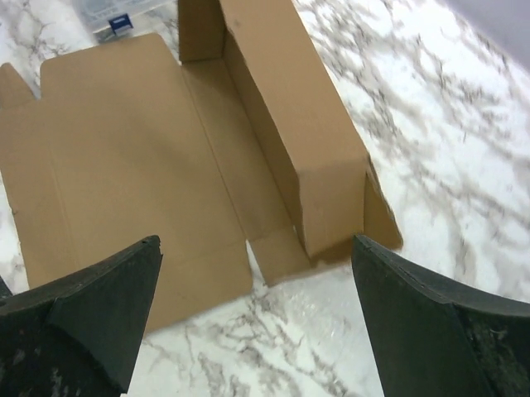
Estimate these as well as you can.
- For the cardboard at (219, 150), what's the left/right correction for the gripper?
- 5.3 centimeters left
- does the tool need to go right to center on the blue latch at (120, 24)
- no
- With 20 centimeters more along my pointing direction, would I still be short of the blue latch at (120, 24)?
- yes
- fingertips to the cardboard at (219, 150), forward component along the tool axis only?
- roughly 23.0 centimeters
